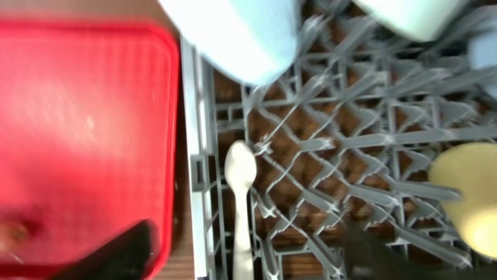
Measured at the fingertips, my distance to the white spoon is 17.8 centimeters.
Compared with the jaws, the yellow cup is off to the right.
